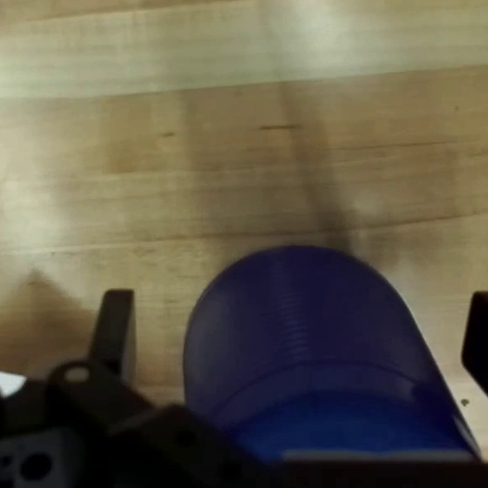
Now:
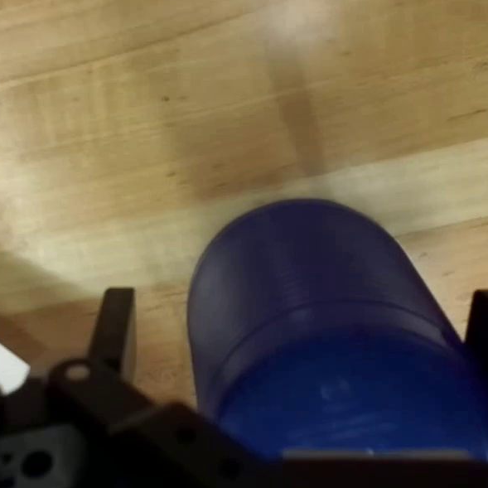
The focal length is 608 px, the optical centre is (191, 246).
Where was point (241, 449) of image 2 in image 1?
on the gripper
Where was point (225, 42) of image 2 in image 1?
[434, 239]
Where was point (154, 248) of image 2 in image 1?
hidden
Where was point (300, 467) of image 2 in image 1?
on the gripper
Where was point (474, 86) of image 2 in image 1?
out of view
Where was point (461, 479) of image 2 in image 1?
on the gripper
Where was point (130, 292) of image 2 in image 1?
on the gripper
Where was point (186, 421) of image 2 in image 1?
on the gripper
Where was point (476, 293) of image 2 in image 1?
on the gripper
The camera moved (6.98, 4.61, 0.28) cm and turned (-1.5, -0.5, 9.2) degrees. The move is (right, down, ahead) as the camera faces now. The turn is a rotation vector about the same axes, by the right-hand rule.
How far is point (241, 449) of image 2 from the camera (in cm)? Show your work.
Match in image 1: it moves with the camera, so can't triangulate
Depth ≈ 8.7 cm
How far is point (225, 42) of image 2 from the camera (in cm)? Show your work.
Match in image 1: (434, 239)
Lens distortion: small
With the camera's turn undone = (434, 239) rotated by (1.5, 0.5, -9.2) degrees = (435, 184)
Shift in x = 435 - 225 = 210 px
Pixels from centre = 435 - 191 = 244 px
Depth = (focal length × move right - pixels from centre × move ahead) / shift = (608 × 6.98 - 244 × 0.28) / 210 = (4243.84 - 68.32) / 210 = 4175.52 / 210 = 19.9 cm
